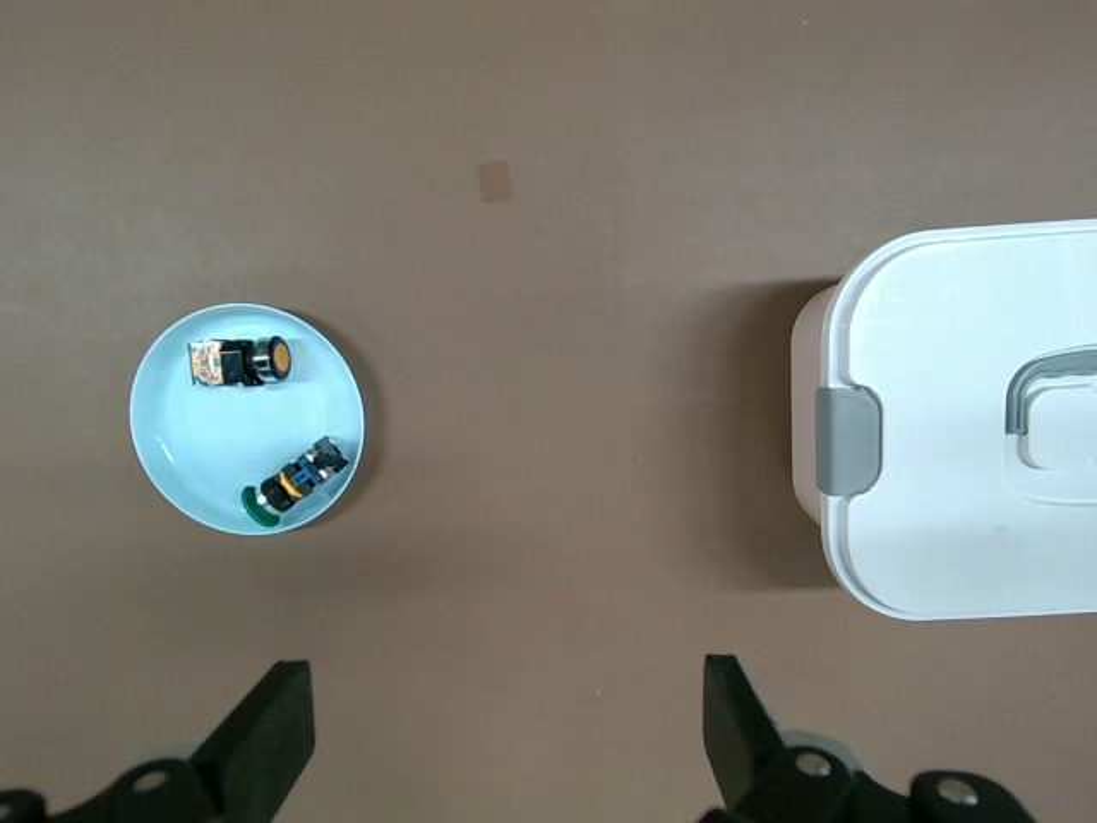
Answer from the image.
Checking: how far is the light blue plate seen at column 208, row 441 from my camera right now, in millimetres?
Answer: I'd say 540 mm.
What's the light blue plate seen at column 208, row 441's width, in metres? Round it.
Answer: Close to 0.18 m.
